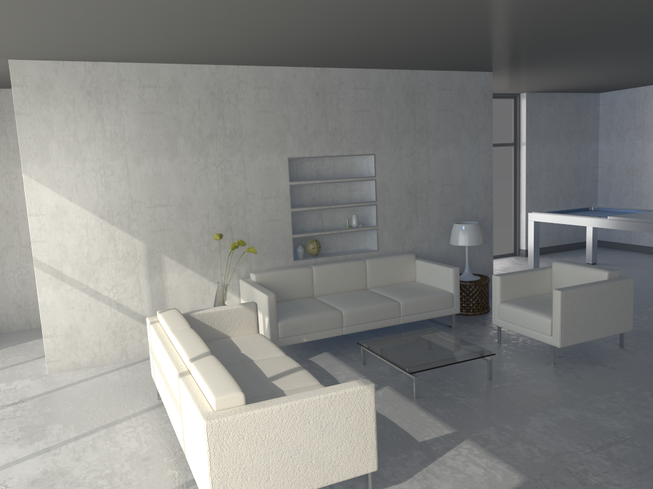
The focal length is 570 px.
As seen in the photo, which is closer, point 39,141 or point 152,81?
point 39,141

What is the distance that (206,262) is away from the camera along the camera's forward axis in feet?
16.7

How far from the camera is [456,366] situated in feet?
14.4

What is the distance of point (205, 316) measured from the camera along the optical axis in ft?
13.4

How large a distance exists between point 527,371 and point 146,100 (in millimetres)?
3729

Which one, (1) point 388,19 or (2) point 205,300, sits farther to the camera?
(2) point 205,300

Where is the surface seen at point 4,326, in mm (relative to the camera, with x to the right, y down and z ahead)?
(-3377, 860, 5936)

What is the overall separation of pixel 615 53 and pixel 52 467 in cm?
564

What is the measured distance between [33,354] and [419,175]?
4113mm

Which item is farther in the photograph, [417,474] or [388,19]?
[388,19]

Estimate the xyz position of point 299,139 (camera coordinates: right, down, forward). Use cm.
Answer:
(-26, -99, 532)

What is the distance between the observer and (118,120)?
465 cm

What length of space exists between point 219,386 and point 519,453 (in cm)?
170

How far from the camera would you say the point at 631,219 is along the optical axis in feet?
20.2

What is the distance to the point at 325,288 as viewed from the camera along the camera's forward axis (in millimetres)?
5347

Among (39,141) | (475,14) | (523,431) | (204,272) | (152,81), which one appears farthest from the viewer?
(204,272)

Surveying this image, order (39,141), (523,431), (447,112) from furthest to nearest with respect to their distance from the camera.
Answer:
(447,112) → (39,141) → (523,431)

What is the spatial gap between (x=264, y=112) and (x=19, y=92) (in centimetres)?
197

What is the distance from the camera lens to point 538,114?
8602mm

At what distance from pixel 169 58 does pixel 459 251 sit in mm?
3576

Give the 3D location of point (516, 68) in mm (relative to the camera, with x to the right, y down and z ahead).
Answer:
(2004, -1862, 5973)

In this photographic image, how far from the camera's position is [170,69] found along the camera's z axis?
4.77 meters

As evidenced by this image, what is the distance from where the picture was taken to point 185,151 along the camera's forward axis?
490 cm
